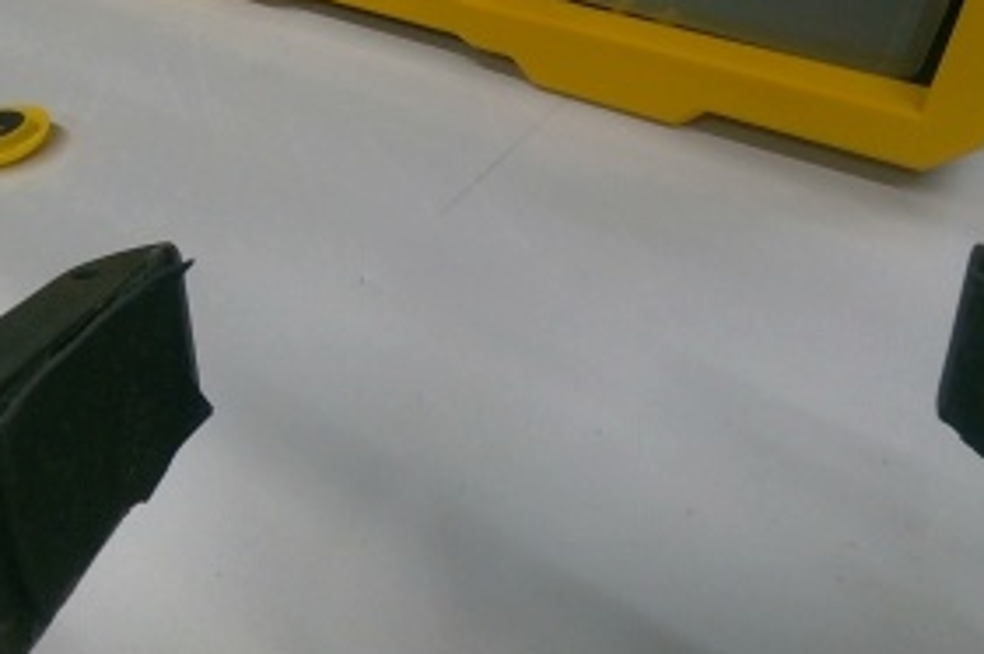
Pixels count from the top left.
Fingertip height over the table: 0.047 m.
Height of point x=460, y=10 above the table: 0.019 m.
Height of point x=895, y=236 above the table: 0.000 m.
